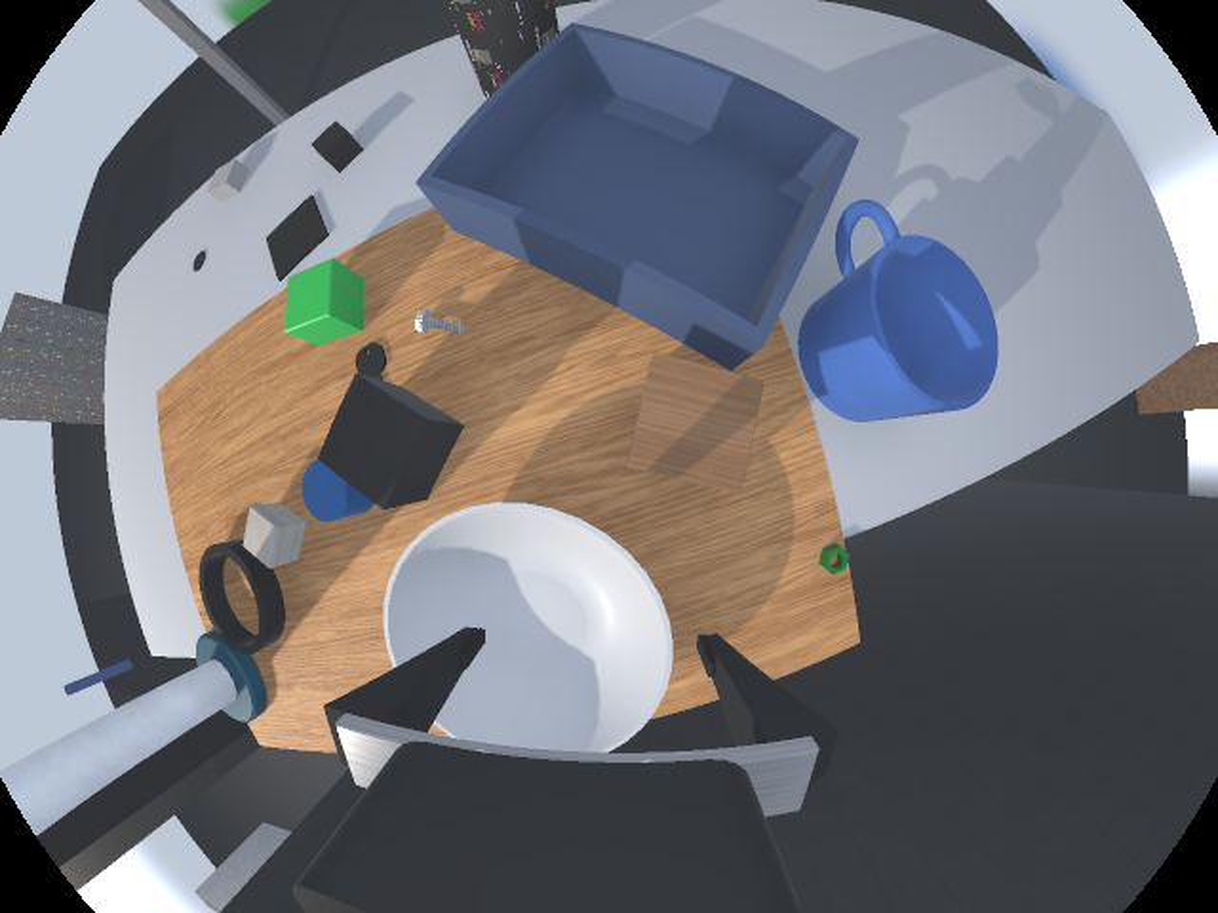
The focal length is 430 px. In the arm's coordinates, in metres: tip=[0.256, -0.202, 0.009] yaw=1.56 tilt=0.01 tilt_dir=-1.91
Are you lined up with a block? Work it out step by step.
Block: at (695, 423)
Going straight down, the gripper lands at: (600, 583)
Gap right in the image: about 0.043 m
Gap up in the image: about 0.086 m
Image right, in the arm's axes = (cos(yaw), sin(yaw)) = (cos(1.56), sin(1.56)) = (0.011, 1.000)
Image up, in the arm's axes = (-sin(yaw), cos(yaw)) = (-1.000, 0.011)
Move = gap right * image right + gap up * image up = 0.043 * (0.011, 1.000) + 0.086 * (-1.000, 0.011) = (-0.086, 0.044) m
Goal = tip + move = (0.256, -0.202) + (-0.086, 0.044) = (0.170, -0.158) m
Length of the move = sqrt((-0.086)^2 + 0.044^2) = 0.097 m
Lined up (within 0.02 m)? 0.097 >= 0.02, so no
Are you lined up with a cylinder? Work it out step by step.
Cylinder: at (332, 495)
Going straight down, the gripper lands at: (600, 583)
Gap right in the image: about -0.154 m
Gap up in the image: about 0.047 m
Image right, in the arm's axes = (cos(yaw), sin(yaw)) = (cos(1.56), sin(1.56)) = (0.011, 1.000)
Image up, in the arm's axes = (-sin(yaw), cos(yaw)) = (-1.000, 0.011)
Move = gap right * image right + gap up * image up = -0.154 * (0.011, 1.000) + 0.047 * (-1.000, 0.011) = (-0.049, -0.153) m
Goal = tip + move = (0.256, -0.202) + (-0.049, -0.153) = (0.207, -0.355) m
Length of the move = sqrt((-0.049)^2 + (-0.153)^2) = 0.161 m
Lined up (within 0.02 m)? 0.161 >= 0.02, so no
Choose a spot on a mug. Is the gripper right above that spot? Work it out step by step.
Mug: at (916, 324)
Going straight down, the gripper lands at: (600, 583)
Gap right in the image: about 0.195 m
Gap up in the image: about 0.155 m
Image right, in the arm's axes = (cos(yaw), sin(yaw)) = (cos(1.56), sin(1.56)) = (0.011, 1.000)
Image up, in the arm's axes = (-sin(yaw), cos(yaw)) = (-1.000, 0.011)
Move = gap right * image right + gap up * image up = 0.195 * (0.011, 1.000) + 0.155 * (-1.000, 0.011) = (-0.153, 0.197) m
Goal = tip + move = (0.256, -0.202) + (-0.153, 0.197) = (0.103, -0.005) m
Length of the move = sqrt((-0.153)^2 + 0.197^2) = 0.249 m
Lined up (within 0.02 m)? 0.249 >= 0.02, so no
